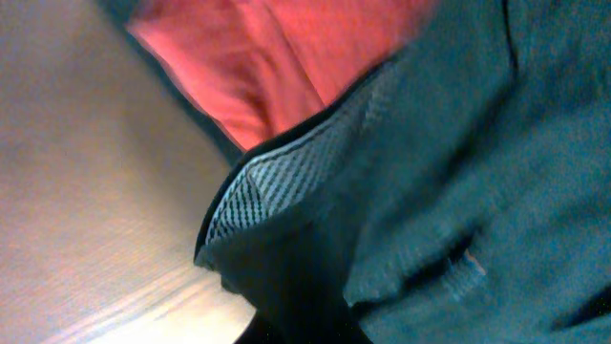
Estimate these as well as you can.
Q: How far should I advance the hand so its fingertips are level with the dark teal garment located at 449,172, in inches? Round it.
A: Around 5in to go.
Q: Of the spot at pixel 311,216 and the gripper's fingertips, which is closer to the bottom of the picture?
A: The gripper's fingertips are closer to the bottom edge than the spot at pixel 311,216.
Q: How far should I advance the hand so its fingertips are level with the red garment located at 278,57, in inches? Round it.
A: Around 5in to go.
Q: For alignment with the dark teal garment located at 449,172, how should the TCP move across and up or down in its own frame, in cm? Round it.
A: It's 10cm right and 2cm down in the gripper's frame.
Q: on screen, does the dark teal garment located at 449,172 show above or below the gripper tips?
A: In the picture, the dark teal garment located at 449,172 is above the gripper tips.
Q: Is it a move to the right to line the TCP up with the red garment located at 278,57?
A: no
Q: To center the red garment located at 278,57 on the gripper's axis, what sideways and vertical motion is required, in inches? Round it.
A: In the end effector's frame, pointing the fingers straight at the red garment located at 278,57 calls for a shift of 1in left and 2in up.
